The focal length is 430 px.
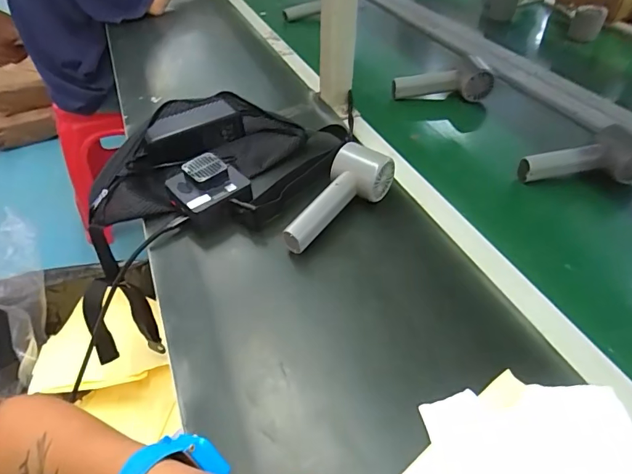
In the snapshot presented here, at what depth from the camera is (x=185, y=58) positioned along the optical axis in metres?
0.86

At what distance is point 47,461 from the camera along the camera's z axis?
245 mm

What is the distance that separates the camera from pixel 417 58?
3.058 feet

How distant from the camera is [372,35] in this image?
3.274 feet

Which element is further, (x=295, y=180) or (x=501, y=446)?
(x=295, y=180)

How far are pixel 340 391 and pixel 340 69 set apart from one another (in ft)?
1.55

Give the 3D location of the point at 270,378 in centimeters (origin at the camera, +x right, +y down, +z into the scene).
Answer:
(-3.9, 12.0, 36.4)

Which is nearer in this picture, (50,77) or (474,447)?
(474,447)

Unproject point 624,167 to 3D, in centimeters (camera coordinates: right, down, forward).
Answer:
(37.4, -8.4, 52.1)

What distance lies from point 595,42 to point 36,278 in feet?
3.95

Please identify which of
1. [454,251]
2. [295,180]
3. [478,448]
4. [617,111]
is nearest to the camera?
[478,448]

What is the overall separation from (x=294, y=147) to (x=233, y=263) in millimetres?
194

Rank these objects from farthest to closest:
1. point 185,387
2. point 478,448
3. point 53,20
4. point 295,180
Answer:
point 53,20, point 295,180, point 185,387, point 478,448

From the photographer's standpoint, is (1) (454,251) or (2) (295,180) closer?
(1) (454,251)

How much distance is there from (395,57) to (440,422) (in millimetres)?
845

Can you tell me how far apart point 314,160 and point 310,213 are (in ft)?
0.36

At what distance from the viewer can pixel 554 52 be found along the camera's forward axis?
1.01 meters

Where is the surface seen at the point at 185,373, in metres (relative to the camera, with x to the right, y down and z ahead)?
(-0.111, 0.116, 0.366)

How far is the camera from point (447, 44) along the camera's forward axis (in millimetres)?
897

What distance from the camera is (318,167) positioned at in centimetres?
52.2

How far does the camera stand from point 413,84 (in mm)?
685

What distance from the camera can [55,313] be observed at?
779 mm

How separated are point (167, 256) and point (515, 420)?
36.5cm
